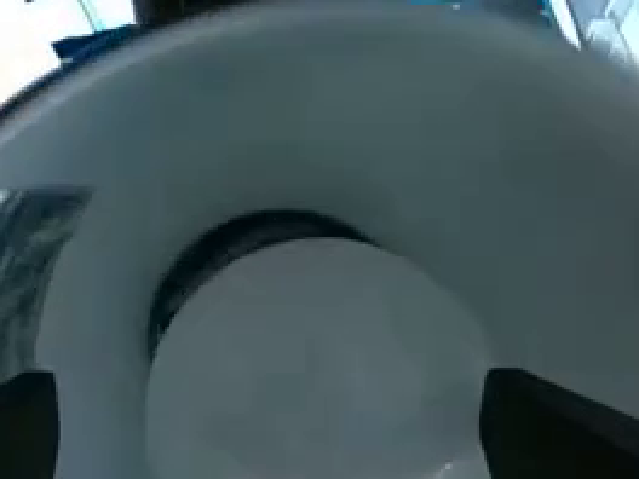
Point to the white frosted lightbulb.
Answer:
(315, 407)

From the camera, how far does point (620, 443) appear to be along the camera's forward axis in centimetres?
8.3

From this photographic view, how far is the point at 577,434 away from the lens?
8.8 cm

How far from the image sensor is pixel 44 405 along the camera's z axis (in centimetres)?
9.5

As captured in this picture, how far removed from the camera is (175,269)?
0.152 m

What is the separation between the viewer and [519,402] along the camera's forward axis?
3.89 inches

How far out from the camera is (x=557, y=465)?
0.297 feet

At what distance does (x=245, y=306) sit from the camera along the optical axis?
15.3 cm
